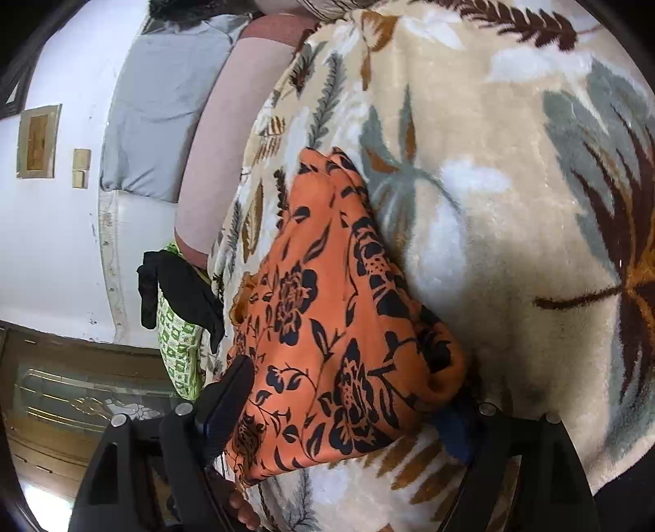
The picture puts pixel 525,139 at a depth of 7.6 cm.
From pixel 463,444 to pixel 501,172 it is 11.3 cm.
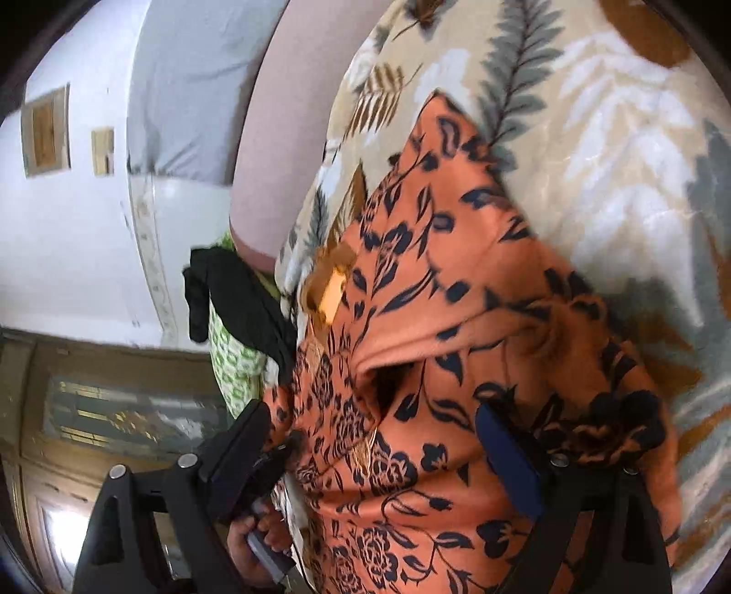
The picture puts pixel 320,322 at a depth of 36.4 cm.
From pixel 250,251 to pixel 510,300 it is 61.4 cm.
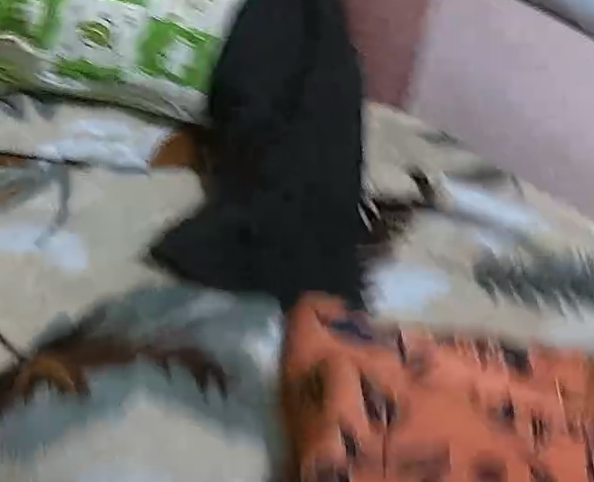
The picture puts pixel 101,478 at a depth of 14.0 cm.
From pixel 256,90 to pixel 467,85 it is 24.1 cm.
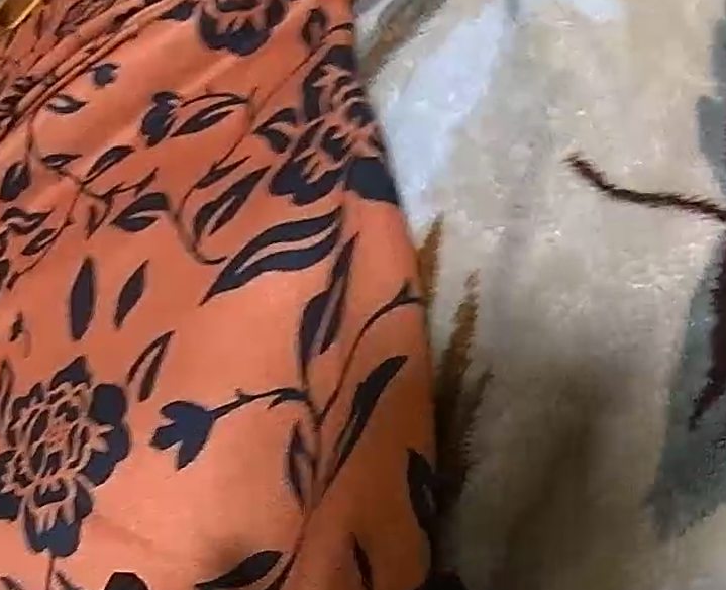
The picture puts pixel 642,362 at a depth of 12.1 cm.
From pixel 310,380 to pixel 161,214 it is 9.5 cm.
